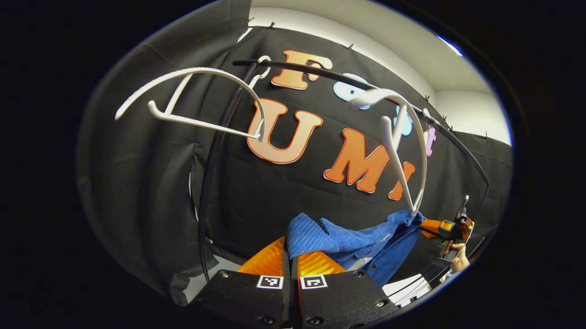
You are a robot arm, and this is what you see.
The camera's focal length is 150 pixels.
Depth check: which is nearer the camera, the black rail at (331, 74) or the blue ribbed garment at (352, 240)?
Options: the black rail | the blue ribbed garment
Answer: the blue ribbed garment
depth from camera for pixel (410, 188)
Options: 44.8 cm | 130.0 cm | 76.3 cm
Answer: 76.3 cm
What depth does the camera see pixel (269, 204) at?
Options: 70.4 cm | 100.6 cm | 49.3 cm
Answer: 70.4 cm
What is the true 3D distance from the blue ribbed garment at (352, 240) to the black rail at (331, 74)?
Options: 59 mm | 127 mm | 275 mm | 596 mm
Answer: 275 mm
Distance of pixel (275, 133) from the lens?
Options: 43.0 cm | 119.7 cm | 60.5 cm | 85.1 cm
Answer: 60.5 cm
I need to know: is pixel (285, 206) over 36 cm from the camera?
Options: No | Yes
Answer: Yes
